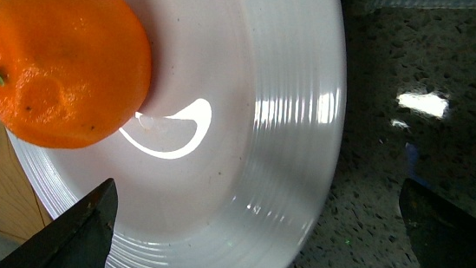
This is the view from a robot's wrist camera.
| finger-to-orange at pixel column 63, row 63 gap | 8 cm |
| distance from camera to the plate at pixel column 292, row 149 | 10 cm |
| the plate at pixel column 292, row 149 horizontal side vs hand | right |
